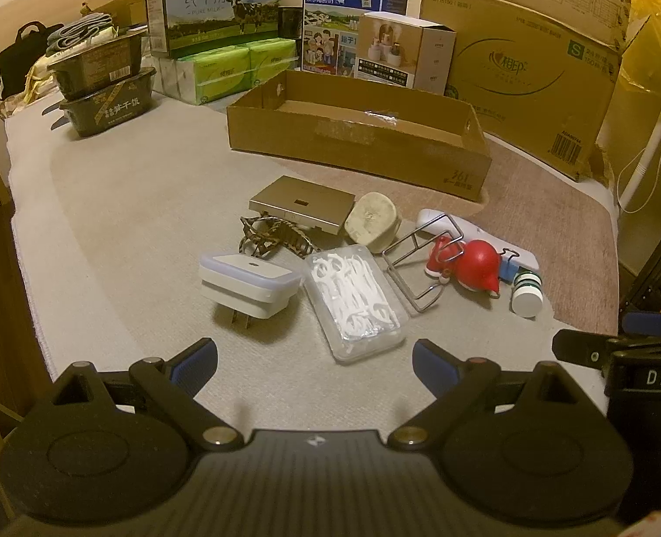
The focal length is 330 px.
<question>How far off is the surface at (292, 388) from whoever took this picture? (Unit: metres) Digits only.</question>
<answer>0.210</answer>
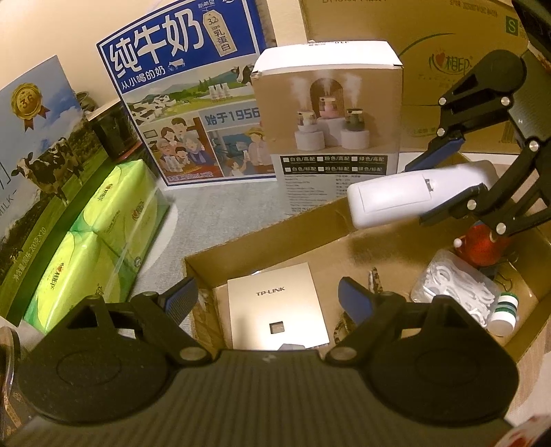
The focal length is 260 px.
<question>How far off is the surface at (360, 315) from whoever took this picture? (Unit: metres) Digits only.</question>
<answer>0.108</answer>
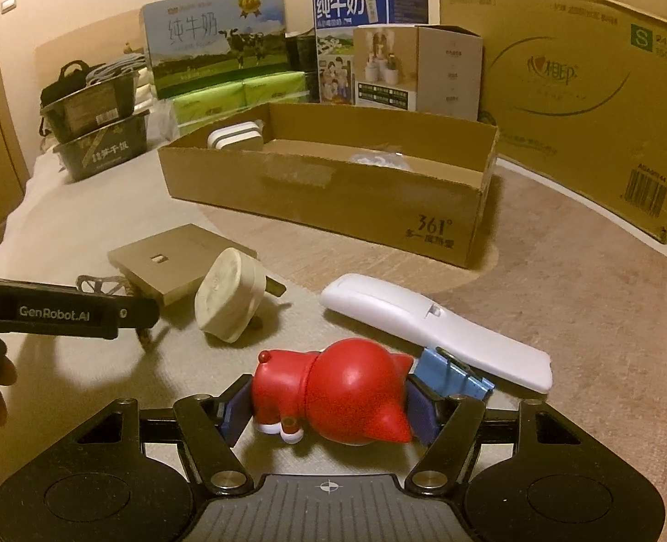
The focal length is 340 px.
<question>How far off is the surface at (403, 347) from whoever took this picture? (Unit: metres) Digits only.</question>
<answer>0.190</answer>
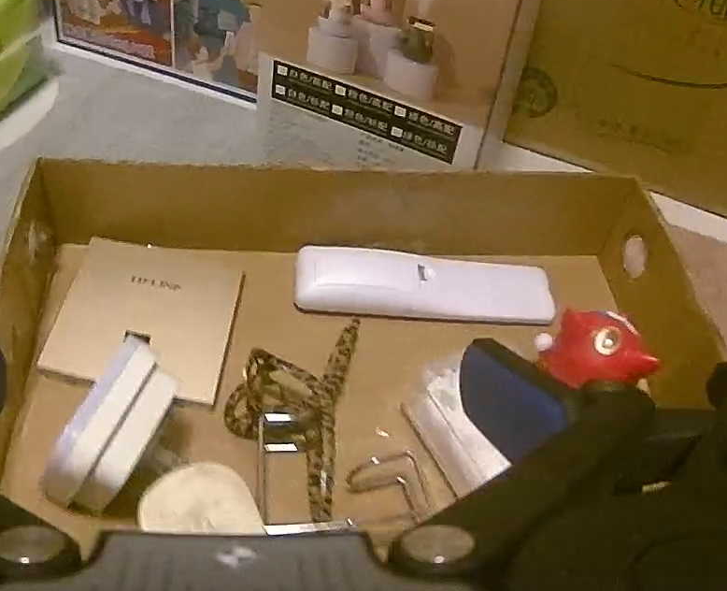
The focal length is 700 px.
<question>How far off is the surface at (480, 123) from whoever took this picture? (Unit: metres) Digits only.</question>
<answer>0.336</answer>
